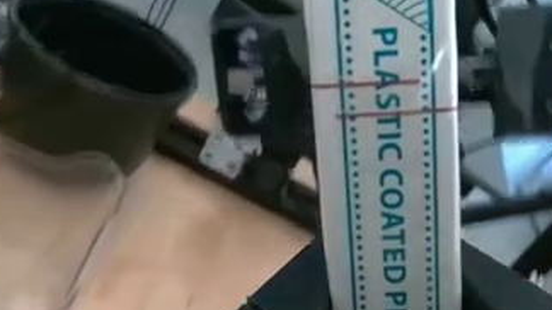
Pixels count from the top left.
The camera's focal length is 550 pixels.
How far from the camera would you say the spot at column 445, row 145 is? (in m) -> 0.073 metres.
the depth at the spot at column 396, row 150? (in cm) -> 7.4 centimetres.
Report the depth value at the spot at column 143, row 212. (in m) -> 0.582 metres.
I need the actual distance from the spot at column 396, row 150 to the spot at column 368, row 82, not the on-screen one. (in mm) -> 10 millimetres.
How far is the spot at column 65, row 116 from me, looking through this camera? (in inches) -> 19.2 inches.
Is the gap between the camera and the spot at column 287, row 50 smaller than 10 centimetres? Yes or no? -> No.
